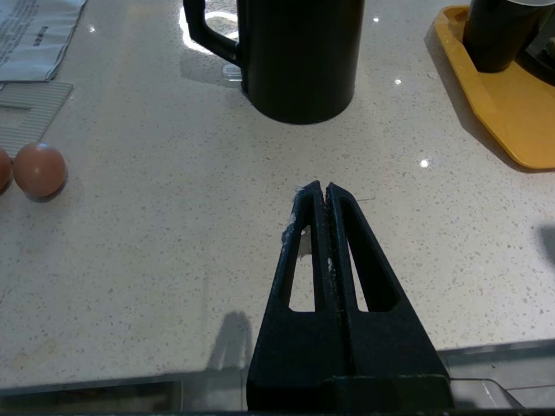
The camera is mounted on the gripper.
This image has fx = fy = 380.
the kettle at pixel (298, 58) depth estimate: 0.364 meters
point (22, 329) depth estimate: 0.315 meters
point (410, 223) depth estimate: 0.364 meters
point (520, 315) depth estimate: 0.314 meters
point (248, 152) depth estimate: 0.415 meters
